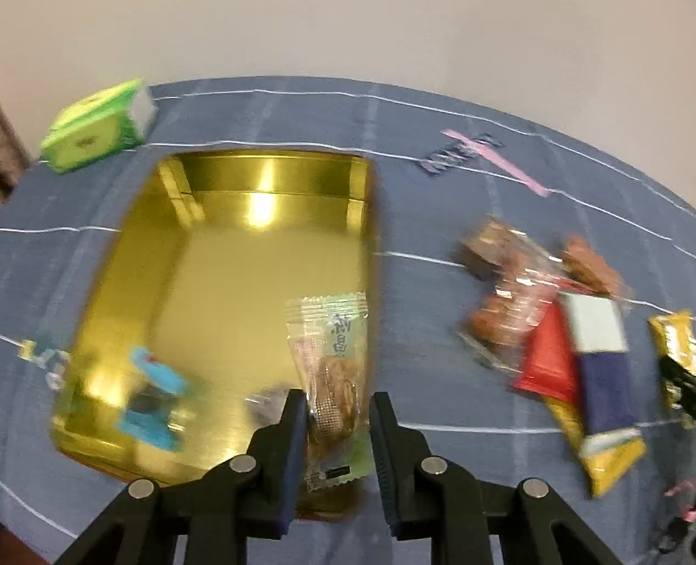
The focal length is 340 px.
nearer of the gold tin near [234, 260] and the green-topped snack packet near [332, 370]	the green-topped snack packet
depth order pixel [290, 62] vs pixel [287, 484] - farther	pixel [290, 62]
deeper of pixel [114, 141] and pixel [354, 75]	pixel [354, 75]
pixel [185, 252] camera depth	24 cm
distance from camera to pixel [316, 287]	23 cm
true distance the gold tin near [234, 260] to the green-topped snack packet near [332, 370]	16 cm
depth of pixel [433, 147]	33 cm
